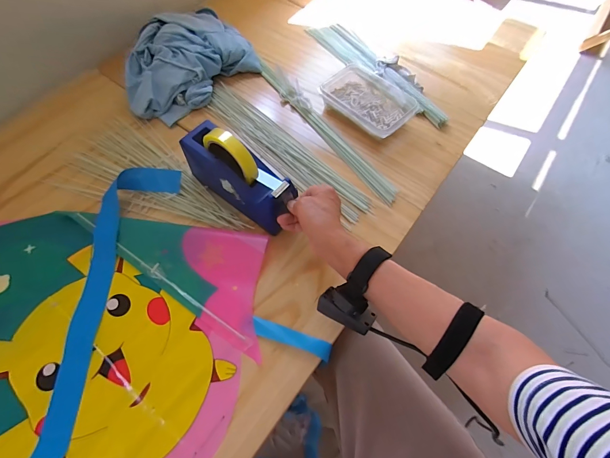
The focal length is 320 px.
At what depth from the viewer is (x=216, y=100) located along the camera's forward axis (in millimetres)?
676

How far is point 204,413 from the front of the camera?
42.0 cm

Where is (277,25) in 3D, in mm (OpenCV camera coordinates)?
(-68, -509, 804)

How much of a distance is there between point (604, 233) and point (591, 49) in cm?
106.3

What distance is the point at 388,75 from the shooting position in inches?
27.07

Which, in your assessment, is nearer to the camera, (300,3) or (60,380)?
(60,380)

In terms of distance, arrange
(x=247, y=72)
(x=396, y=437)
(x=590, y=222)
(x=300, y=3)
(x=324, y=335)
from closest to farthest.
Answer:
(x=396, y=437) → (x=324, y=335) → (x=247, y=72) → (x=300, y=3) → (x=590, y=222)

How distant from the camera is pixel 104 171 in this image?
601 millimetres

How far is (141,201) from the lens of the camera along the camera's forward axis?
0.565m

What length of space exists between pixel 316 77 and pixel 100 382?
693mm

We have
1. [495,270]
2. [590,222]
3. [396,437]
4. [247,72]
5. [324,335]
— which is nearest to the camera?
[396,437]

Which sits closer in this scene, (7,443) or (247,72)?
(7,443)

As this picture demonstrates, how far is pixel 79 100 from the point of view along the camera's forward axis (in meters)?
0.655

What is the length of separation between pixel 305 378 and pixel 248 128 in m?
0.471

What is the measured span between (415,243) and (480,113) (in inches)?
17.52

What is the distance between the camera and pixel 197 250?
51.1cm

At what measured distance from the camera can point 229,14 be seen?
806mm

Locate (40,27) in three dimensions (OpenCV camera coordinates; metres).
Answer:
(-0.568, -0.432, 0.689)

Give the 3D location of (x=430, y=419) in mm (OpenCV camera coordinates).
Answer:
(161, 243, 410)

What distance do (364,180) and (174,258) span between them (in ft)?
1.157

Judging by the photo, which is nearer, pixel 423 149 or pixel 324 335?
pixel 324 335

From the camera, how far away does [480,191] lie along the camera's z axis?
3.956 feet

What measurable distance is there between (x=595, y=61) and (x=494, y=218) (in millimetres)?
1051
